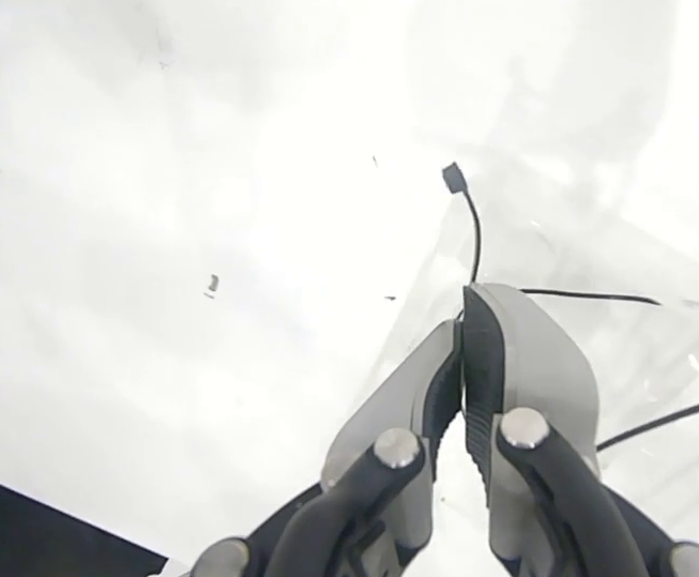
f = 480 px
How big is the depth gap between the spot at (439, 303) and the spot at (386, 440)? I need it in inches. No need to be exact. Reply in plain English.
Roughly 3 inches.
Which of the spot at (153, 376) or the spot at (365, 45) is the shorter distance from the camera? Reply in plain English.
The closer one is the spot at (365, 45).
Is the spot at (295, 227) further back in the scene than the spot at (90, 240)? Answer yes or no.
No.
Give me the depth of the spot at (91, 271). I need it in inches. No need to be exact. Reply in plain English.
I'd estimate 9 inches.
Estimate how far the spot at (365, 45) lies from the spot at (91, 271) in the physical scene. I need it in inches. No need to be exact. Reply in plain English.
About 6 inches.
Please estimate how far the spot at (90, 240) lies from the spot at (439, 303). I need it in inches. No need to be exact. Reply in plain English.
It comes to 6 inches.
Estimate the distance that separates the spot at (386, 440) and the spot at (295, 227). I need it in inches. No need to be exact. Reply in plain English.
~4 inches
